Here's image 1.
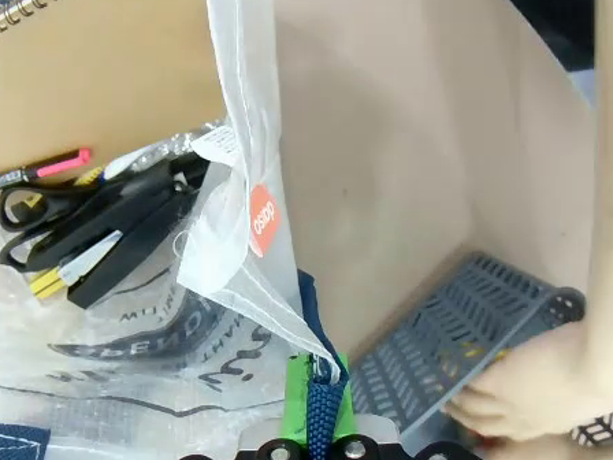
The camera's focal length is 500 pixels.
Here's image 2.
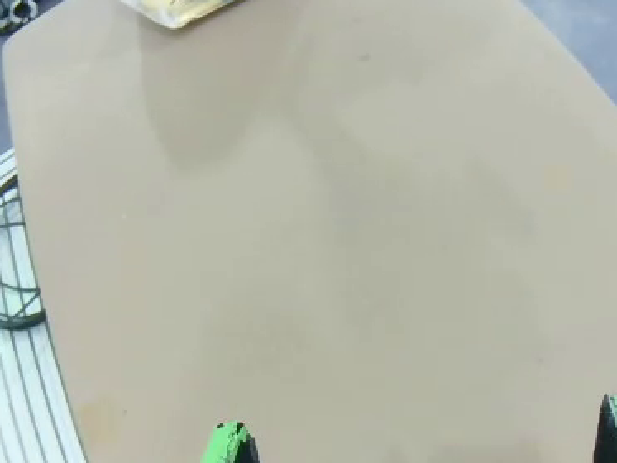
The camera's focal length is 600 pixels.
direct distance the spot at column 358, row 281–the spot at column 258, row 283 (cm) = 7
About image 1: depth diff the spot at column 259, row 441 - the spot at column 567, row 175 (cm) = -29
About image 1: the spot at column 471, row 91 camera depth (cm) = 37
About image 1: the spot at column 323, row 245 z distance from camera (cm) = 38
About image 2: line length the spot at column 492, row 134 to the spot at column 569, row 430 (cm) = 23
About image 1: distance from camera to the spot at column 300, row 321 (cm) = 14
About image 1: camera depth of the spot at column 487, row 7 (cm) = 36
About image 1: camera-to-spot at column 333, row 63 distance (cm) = 36
